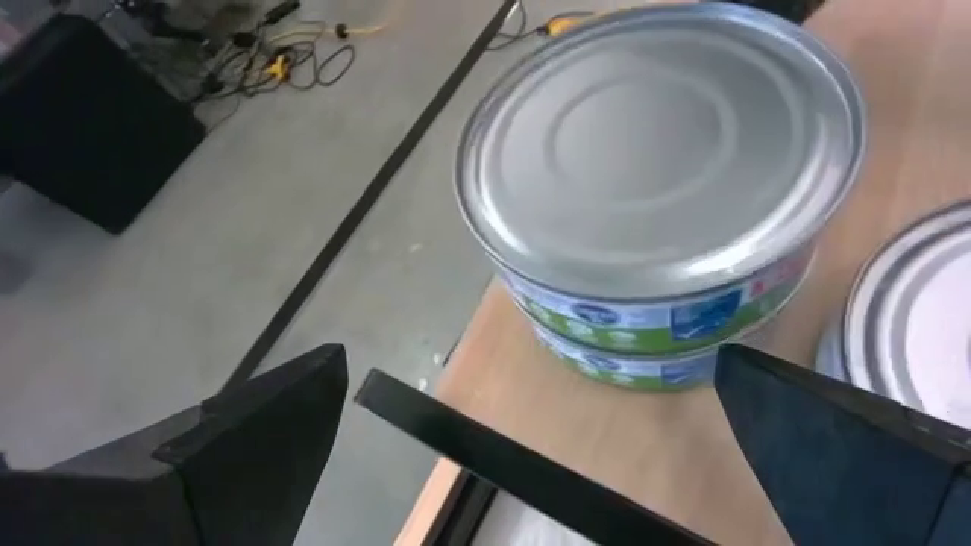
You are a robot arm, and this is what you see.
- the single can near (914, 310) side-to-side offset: 8 centimetres to the right
